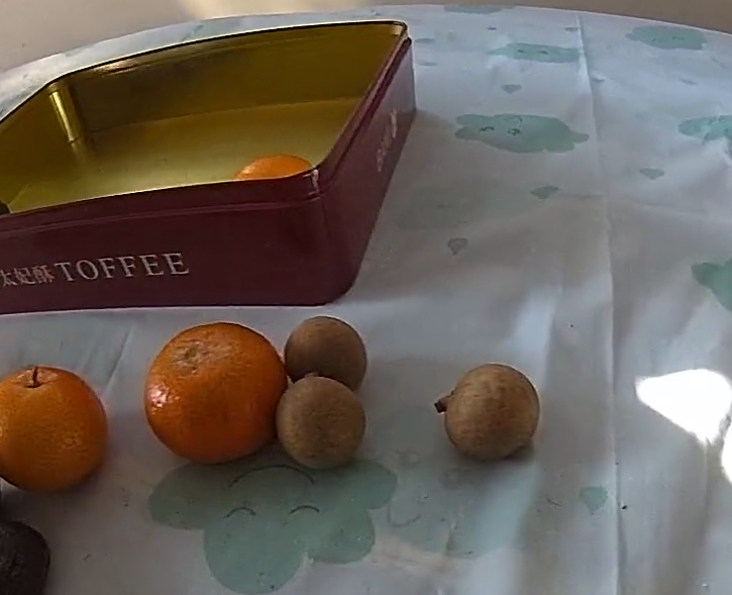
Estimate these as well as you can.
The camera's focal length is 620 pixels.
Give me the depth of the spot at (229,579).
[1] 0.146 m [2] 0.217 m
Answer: 1
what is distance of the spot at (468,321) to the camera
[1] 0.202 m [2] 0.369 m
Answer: 1
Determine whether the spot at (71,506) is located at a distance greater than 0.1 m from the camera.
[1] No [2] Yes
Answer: 2
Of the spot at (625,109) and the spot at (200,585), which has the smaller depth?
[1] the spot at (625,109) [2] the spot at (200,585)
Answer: 2
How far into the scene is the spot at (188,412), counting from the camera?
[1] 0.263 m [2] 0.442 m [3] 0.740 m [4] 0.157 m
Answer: 4
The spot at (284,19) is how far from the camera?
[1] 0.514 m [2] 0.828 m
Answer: 1
